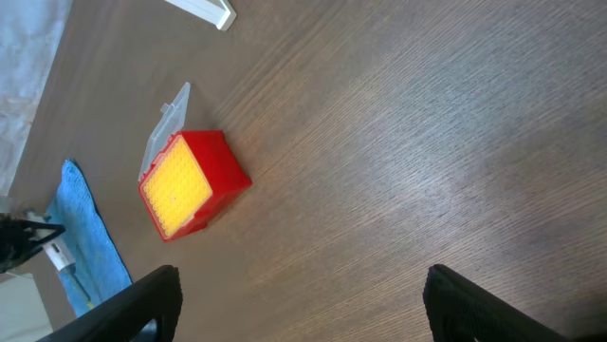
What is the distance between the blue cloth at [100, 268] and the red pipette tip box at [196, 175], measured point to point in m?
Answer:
0.451
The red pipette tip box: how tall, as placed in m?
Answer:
0.060
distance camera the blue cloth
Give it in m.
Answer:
0.620
